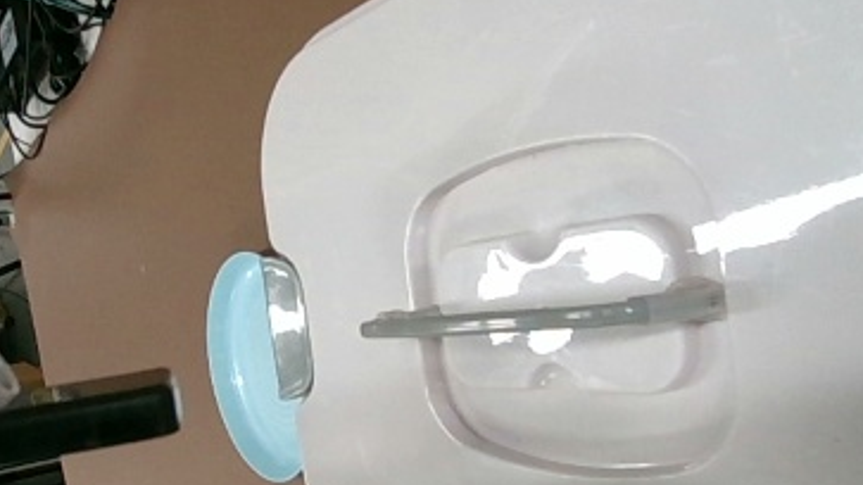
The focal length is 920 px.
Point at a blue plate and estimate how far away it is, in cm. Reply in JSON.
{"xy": [241, 355], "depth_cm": 76.4}
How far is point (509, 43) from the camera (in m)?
0.28
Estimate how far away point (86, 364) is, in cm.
116.5
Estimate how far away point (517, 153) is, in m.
0.28
